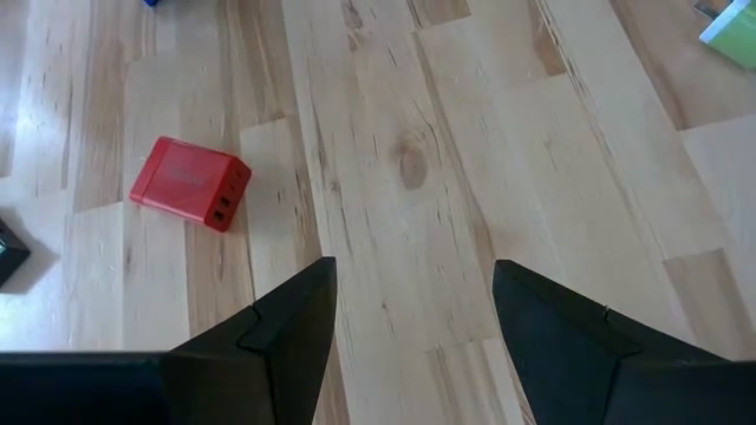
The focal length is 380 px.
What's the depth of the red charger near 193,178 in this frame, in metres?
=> 0.228 m
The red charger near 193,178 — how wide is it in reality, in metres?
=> 0.043 m
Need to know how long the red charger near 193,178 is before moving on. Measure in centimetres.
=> 6.1 cm
